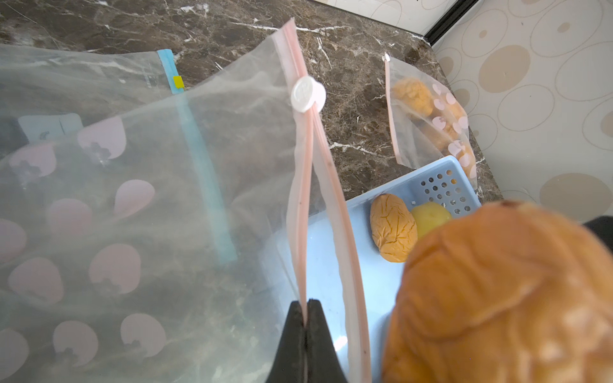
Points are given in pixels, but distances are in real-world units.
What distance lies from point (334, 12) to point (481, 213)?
56.2cm

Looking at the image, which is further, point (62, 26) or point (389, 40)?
point (389, 40)

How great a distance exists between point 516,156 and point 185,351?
31.55 inches

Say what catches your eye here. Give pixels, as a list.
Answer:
- zipper bag (198, 166)

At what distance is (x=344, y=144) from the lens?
0.36m

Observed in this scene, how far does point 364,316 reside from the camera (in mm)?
99

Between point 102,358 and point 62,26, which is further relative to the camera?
point 62,26

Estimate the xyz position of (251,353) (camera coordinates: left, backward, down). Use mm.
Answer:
(54, -217, 155)

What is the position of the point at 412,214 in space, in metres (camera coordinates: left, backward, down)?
(-0.170, -0.337, 0.036)

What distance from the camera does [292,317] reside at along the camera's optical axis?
8.3 cm

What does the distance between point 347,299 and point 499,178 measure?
2.402 ft

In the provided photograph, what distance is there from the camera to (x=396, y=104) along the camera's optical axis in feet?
1.33

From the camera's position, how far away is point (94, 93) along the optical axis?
0.734 ft

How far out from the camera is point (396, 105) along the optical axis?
405 mm

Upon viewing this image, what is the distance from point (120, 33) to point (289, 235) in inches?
12.78

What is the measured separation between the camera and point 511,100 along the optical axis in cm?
56.4

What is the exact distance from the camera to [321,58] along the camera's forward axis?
40.8 cm

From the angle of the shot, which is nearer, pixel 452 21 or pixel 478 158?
pixel 478 158
